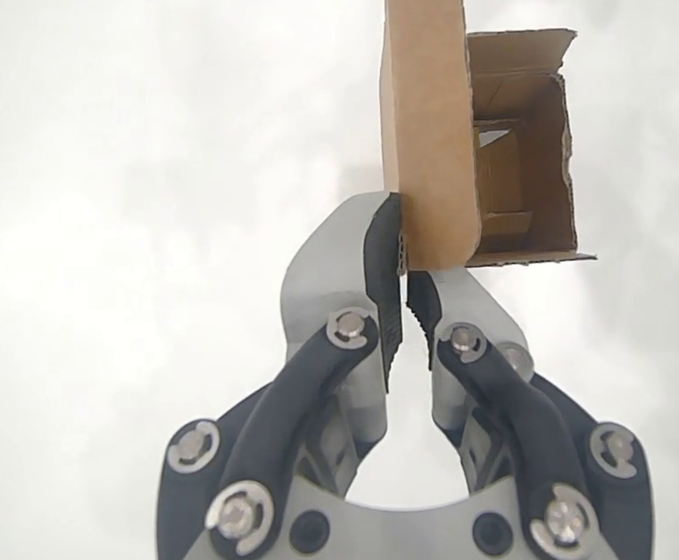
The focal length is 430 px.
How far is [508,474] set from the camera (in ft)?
0.224

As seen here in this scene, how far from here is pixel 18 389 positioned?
11.67 inches

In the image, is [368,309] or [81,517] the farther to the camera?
[81,517]

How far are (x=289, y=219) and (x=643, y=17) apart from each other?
10.39 inches

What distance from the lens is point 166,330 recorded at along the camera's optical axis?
28.3cm

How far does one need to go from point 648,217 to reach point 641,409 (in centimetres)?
12.5

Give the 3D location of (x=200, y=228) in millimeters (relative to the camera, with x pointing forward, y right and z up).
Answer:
(274, -85, 32)

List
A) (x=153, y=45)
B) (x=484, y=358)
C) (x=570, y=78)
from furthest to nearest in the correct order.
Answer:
(x=153, y=45) > (x=570, y=78) > (x=484, y=358)

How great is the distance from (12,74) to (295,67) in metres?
0.179

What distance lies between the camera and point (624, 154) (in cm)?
24.0

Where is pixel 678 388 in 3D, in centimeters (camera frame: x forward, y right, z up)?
(25.2, 22.0, -7.3)

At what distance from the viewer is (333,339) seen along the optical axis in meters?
0.086

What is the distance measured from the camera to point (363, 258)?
9.3cm

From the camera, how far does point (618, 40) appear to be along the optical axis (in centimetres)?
23.2

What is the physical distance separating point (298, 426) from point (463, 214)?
0.173 ft

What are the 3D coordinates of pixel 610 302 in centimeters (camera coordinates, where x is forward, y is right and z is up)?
(25.1, 17.2, -1.6)

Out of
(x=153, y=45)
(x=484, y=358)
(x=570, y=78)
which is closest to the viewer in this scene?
(x=484, y=358)

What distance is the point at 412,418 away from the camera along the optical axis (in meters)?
0.272

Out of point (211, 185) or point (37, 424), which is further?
point (37, 424)

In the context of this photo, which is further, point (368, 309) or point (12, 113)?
point (12, 113)

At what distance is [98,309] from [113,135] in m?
0.108

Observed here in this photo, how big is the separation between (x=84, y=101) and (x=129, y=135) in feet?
0.119

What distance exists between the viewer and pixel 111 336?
28.6 centimetres
